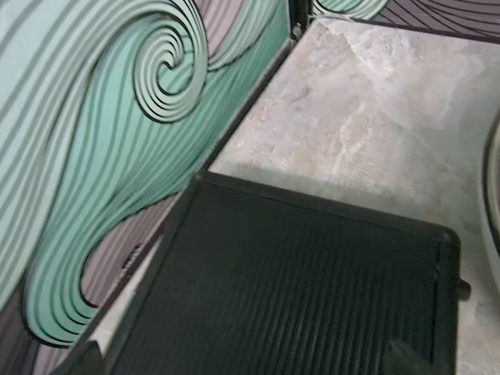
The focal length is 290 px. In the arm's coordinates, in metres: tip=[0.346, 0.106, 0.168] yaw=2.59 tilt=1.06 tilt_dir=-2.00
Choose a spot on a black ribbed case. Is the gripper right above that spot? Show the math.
Black ribbed case: pixel (281, 280)
Spot straight below the gripper: (282, 367)
Error right in the image ≈ 0.004 m
Error up in the image ≈ 0.051 m
Image right, in the arm's axes = (cos(yaw), sin(yaw)) = (cos(2.59), sin(2.59)) = (-0.852, 0.524)
Image up, in the arm's axes = (-sin(yaw), cos(yaw)) = (-0.524, -0.852)
Move = error right * image right + error up * image up = 0.004 * (-0.852, 0.524) + 0.051 * (-0.524, -0.852) = (-0.030, -0.041) m
Target = tip + move = (0.346, 0.106) + (-0.030, -0.041) = (0.316, 0.065) m
Distance to move = sqrt((-0.030)^2 + (-0.041)^2) = 0.051 m
Lined up (within 0.02 m)? 0.051 >= 0.02, so no
